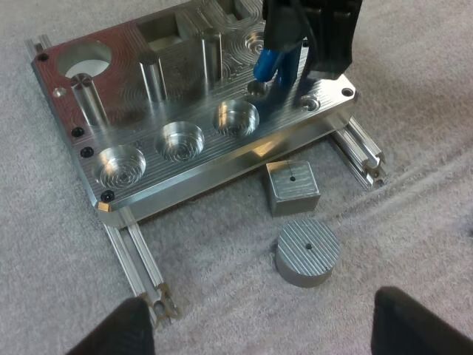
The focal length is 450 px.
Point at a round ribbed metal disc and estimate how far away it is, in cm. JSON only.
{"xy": [307, 251], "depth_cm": 35.5}
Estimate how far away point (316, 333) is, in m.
0.35
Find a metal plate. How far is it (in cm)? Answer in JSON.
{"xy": [155, 164], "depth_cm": 35.9}
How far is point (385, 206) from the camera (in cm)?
40.8
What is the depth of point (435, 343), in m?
0.08
